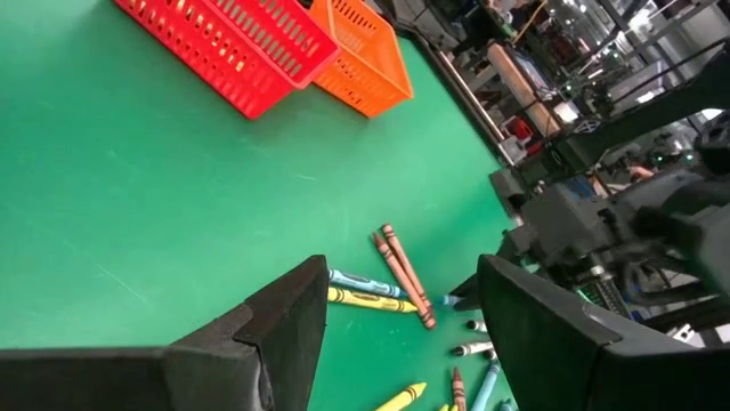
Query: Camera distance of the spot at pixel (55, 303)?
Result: 14.3 centimeters
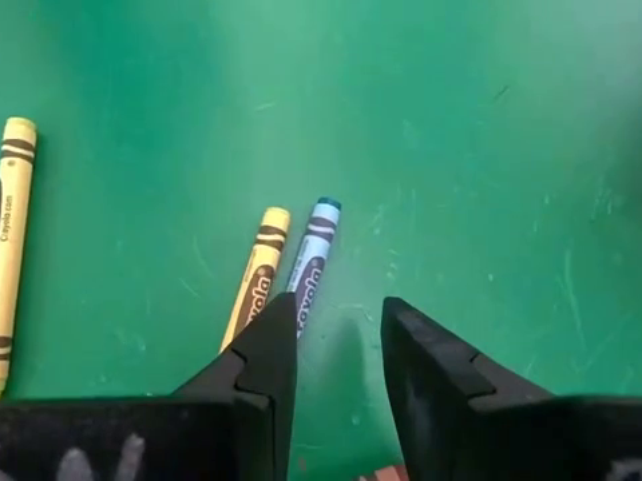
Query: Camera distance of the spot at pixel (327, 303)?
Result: 13.8 centimeters
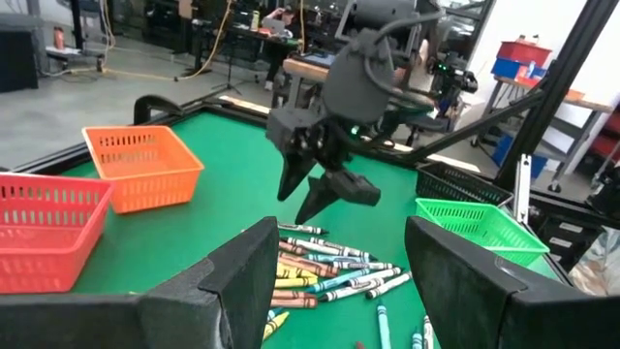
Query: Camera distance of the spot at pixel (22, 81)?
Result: 224.0 centimeters
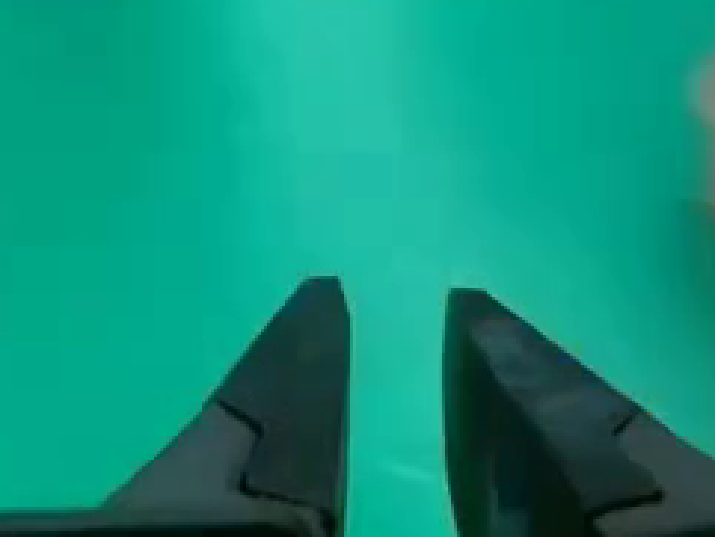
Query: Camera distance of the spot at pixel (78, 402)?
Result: 24.1 centimeters
